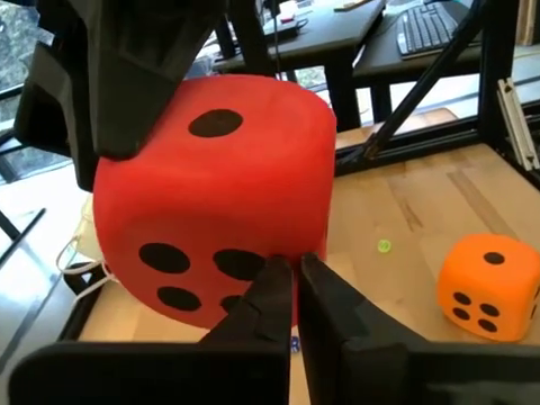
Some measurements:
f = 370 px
I want to know how far the spot at pixel (249, 100) is from the camera. In centimeters, please. Tell me briefly. 12.5 cm from the camera.
does the camera sit more than 68 cm from the spot at pixel (513, 324)
Return a boolean. false
Need depth of the spot at pixel (506, 89) from the camera. In centimeters, please. Tell me briefly. 64.2 cm or so.
depth from camera for the spot at pixel (424, 284)
In centimeters, please. Tell me briefly. About 48.3 cm from the camera.
distance from camera to the spot at pixel (313, 239)? In centimeters, please. Tell me briefly. Somewhere near 11.2 cm.
